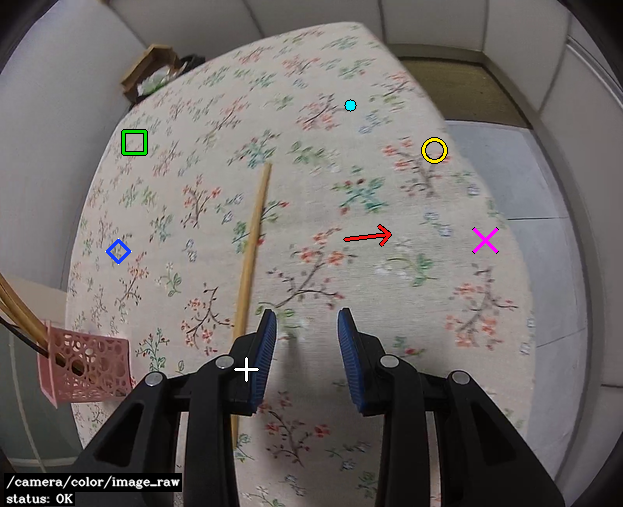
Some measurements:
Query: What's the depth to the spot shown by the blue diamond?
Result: roughly 235 millimeters
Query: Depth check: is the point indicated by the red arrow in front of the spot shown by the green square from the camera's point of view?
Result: yes
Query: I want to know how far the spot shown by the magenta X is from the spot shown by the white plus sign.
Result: roughly 164 millimeters
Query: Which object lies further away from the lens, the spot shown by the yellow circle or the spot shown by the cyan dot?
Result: the spot shown by the cyan dot
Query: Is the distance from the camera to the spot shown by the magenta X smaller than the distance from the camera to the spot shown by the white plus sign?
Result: no
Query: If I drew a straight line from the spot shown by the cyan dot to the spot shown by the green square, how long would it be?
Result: roughly 365 millimeters
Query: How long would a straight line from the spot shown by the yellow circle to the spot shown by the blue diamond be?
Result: roughly 358 millimeters
